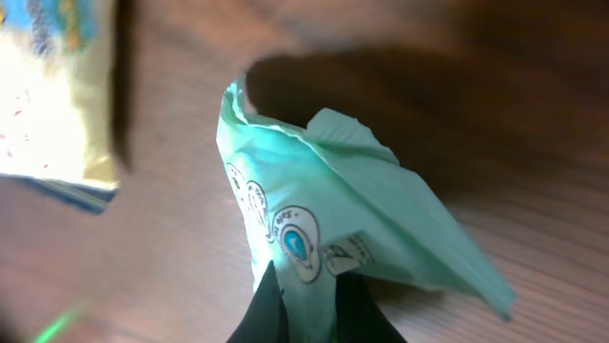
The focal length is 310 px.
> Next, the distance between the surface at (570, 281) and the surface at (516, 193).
33 millimetres
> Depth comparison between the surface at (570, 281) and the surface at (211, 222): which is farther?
the surface at (211, 222)
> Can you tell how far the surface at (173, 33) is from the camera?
102 millimetres
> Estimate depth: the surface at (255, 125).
85 millimetres
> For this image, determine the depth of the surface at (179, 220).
141 millimetres
